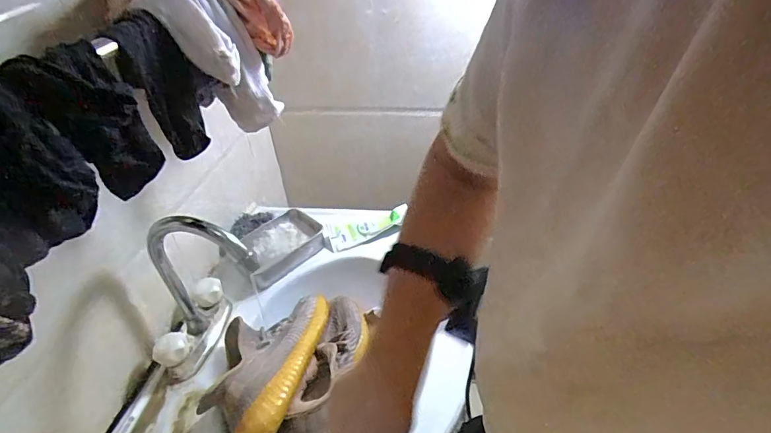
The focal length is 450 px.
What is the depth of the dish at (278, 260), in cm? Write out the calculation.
Endpoints: (250, 276), (323, 226)
True span ≈ 15.1 cm
Span in the image = √((323 - 250)² + (276 - 226)²) = 88 px
Distance from the camera = focal length × true span / span in the image = 450 × 15.1 / 88 = 77.2 cm
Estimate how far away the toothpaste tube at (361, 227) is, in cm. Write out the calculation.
Endpoints: (324, 236), (405, 215)
True span ≈ 14.6 cm
Span in the image = √((405 - 324)² + (236 - 215)²) = 84 px
Distance from the camera = focal length × true span / span in the image = 450 × 14.6 / 84 = 78.2 cm
